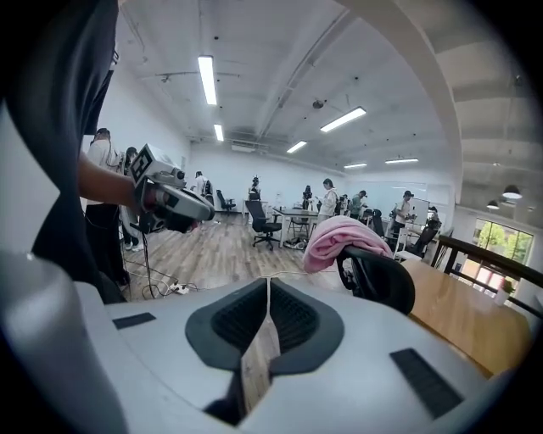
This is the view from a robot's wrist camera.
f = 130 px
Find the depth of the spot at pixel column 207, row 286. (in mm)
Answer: approx. 1341 millimetres
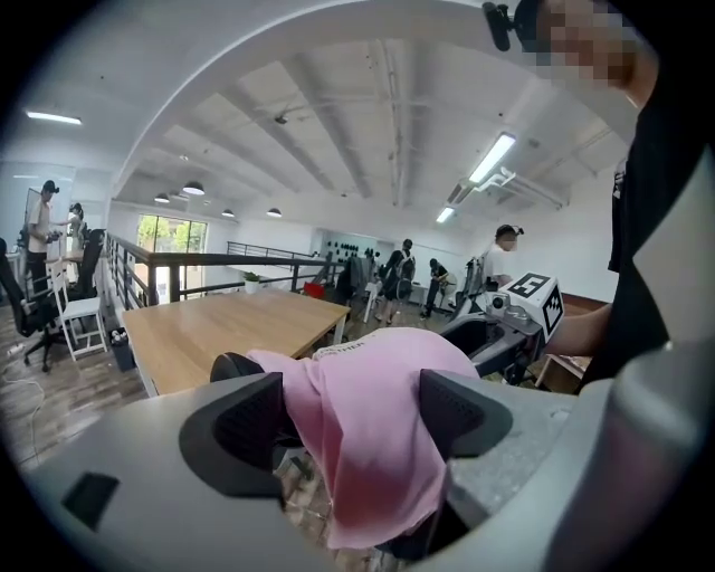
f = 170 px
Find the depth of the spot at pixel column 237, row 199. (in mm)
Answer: approx. 5831 millimetres
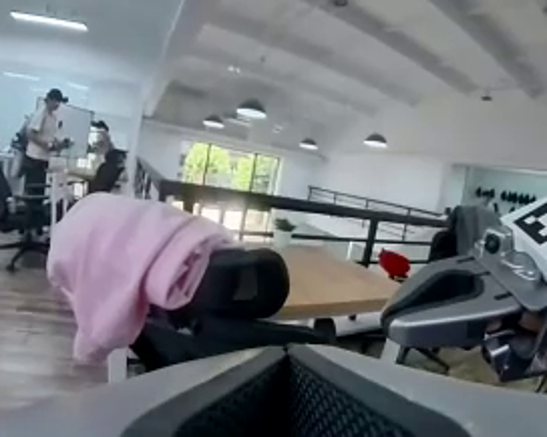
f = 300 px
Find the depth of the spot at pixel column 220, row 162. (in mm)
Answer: approx. 6813 millimetres
